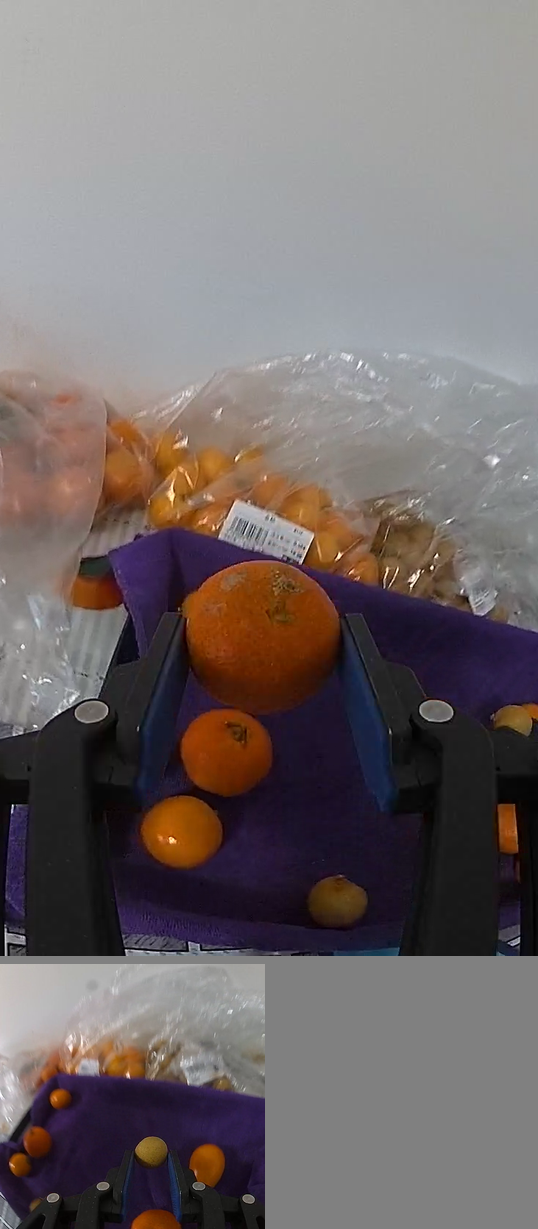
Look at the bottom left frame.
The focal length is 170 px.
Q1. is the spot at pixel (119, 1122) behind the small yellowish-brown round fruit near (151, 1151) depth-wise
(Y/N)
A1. Y.

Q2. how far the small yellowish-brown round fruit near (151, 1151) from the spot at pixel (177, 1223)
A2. 61 millimetres.

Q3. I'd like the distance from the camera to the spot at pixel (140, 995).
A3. 229 millimetres.

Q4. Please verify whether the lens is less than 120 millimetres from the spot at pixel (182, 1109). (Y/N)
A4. N.

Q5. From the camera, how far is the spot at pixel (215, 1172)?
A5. 108 millimetres.

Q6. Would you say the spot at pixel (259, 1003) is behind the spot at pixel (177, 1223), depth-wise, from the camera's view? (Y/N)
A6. Y.

